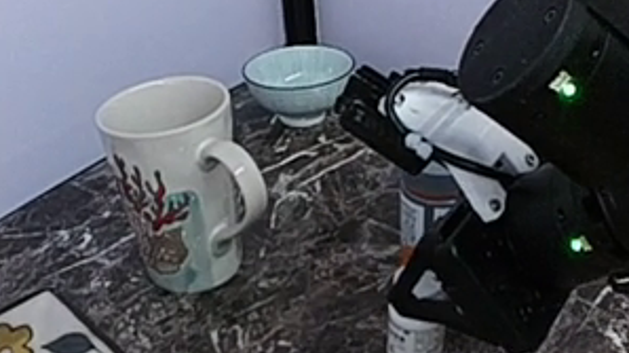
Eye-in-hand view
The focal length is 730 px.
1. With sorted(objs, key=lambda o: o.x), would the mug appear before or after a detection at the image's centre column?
before
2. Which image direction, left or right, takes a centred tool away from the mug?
right
